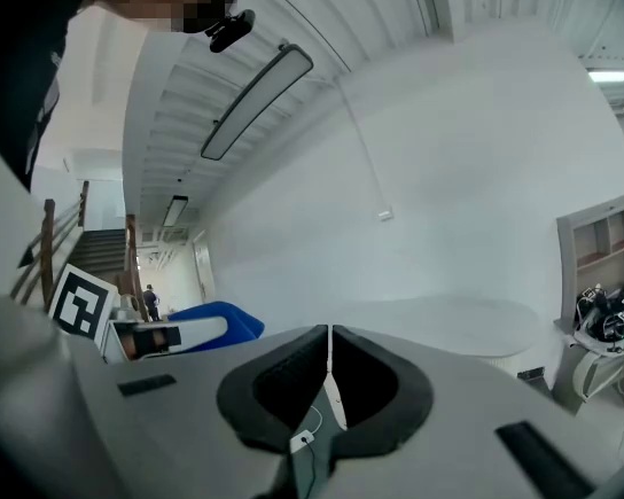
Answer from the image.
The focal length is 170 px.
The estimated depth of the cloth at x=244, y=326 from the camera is 0.2m.
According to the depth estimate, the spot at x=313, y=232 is 1.4m from the camera.
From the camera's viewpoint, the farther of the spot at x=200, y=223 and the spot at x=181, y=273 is the spot at x=181, y=273.
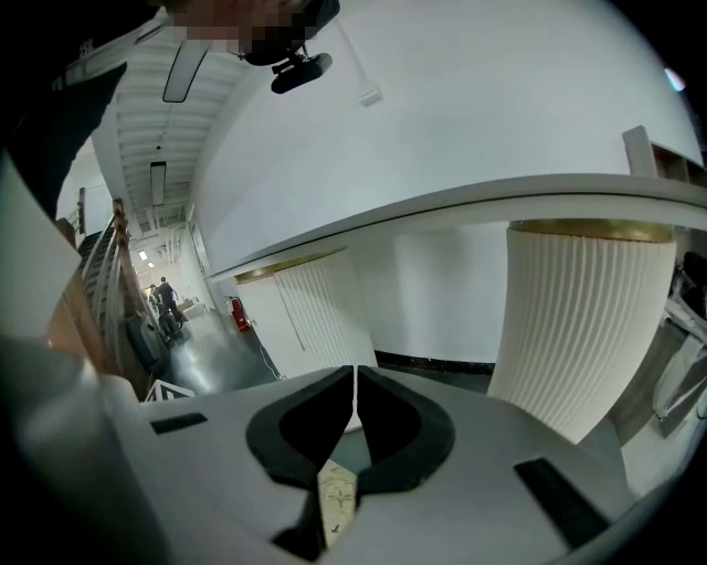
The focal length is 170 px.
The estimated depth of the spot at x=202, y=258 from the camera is 2.4m.
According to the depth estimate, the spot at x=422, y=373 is 0.8m from the camera.
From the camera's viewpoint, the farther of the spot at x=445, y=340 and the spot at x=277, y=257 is the spot at x=445, y=340.
